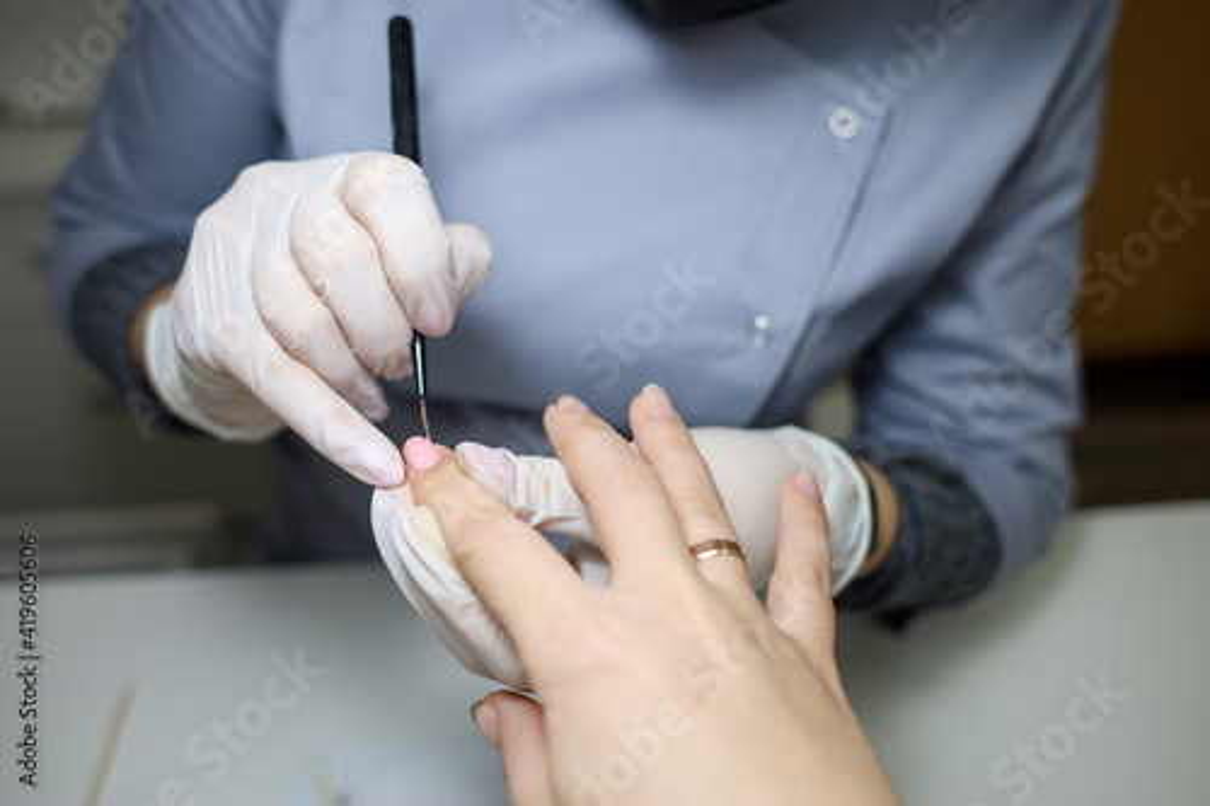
the black brush handle breadth:
0.3 inches
distance from the white latex glove located at <567, 514> to the black brush handle located at <407, 148>:
5.7 inches
